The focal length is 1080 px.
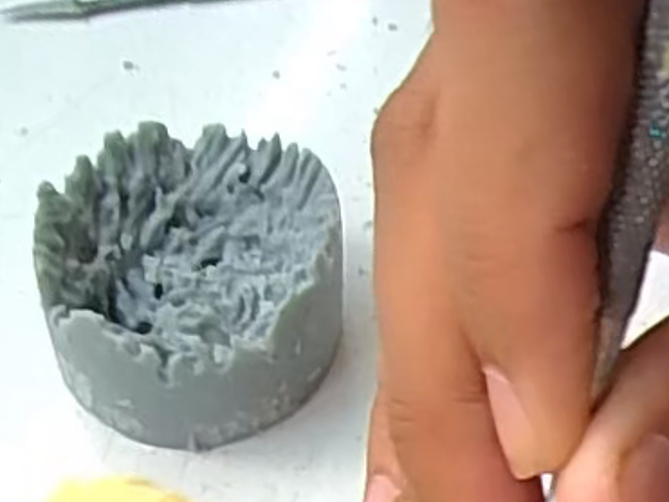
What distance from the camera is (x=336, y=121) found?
24.1cm

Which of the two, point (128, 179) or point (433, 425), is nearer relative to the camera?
point (433, 425)

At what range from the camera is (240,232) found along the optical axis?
0.657 feet

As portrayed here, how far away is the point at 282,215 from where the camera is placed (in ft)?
0.64

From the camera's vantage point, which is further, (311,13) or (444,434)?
(311,13)

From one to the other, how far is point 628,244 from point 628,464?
1.9 cm

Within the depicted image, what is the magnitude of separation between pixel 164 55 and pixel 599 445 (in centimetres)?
18.3

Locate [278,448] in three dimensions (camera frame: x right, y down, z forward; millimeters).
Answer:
(-9, 33, 185)

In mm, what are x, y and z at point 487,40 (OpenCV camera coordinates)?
(13, -17, 88)

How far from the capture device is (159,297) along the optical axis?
0.641ft

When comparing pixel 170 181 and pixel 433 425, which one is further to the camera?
pixel 170 181

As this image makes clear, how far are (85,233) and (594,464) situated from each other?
12.0 centimetres

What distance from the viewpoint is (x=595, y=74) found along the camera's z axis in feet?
0.28

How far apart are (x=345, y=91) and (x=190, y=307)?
7.7 cm

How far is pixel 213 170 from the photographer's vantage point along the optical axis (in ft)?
0.66

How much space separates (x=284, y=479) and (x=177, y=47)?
0.384ft

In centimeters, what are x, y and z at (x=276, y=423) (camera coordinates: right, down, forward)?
(-1.0, 2.9, 18.7)

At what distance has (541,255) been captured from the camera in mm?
89

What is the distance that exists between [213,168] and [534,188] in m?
0.12

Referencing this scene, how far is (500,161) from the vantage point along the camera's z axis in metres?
0.09

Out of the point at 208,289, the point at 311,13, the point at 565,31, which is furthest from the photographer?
the point at 311,13

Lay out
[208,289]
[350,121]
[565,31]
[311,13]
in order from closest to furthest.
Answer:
[565,31] < [208,289] < [350,121] < [311,13]

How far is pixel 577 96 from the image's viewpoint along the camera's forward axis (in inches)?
3.40
